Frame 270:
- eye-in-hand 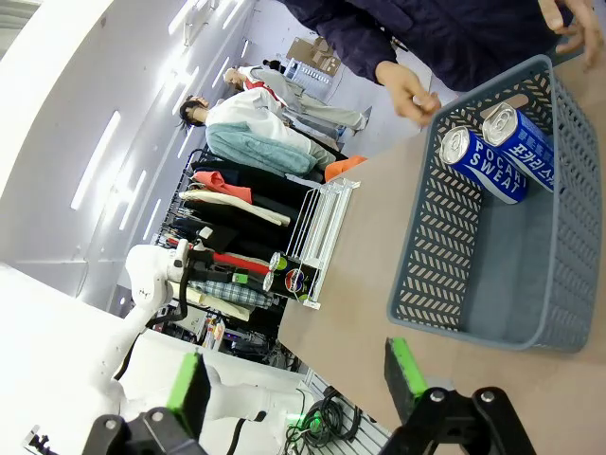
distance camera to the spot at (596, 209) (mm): 273
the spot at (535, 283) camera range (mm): 347
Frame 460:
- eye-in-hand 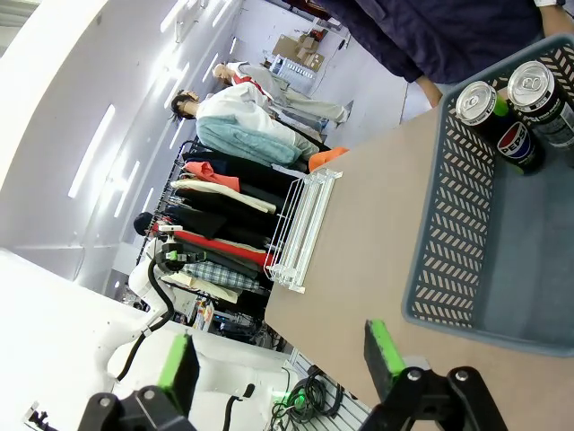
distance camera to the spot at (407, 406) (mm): 80
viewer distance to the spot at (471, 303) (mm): 382
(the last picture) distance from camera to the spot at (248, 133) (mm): 1648
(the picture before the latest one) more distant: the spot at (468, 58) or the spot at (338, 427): spot at (338, 427)
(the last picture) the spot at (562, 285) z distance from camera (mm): 262
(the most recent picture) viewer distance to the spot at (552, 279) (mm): 275
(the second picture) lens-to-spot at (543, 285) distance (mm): 287
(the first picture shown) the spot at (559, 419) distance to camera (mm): 263
